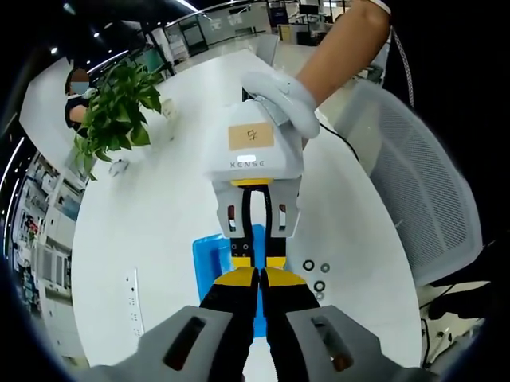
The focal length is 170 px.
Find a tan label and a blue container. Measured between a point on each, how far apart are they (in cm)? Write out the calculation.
Tan label: at (249, 135), depth ≈ 9.2 cm
Blue container: at (211, 250), depth ≈ 28.5 cm
Gap across the image ≈ 16.0 cm
Depth gap = 28.5 - 9.2 = 19.3 cm
Straight-line distance = √(gap across the image² + depth gap²) = √(16.0² + 19.3²) = 25.1 cm
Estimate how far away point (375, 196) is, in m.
0.282
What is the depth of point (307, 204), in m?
0.305
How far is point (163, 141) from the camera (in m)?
0.526
